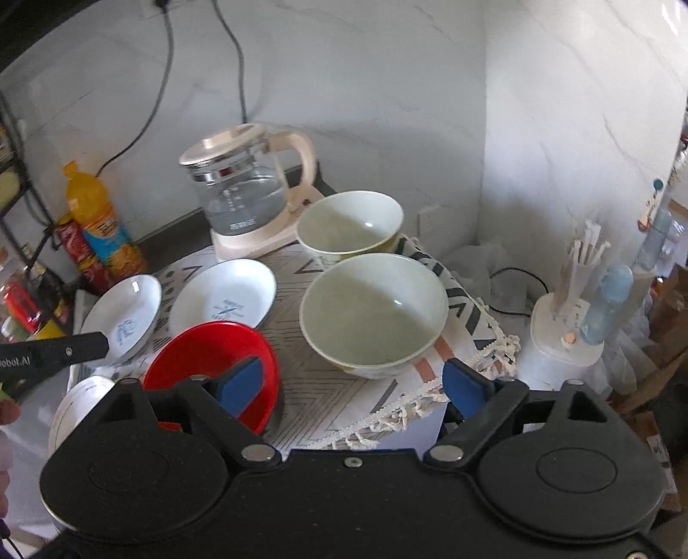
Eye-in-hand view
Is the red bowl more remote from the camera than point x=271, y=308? no
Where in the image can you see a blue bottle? x=606, y=305
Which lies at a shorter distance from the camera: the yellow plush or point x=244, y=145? not in the image
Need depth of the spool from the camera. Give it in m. no spool in this image
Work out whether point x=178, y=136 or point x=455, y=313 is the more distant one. point x=178, y=136
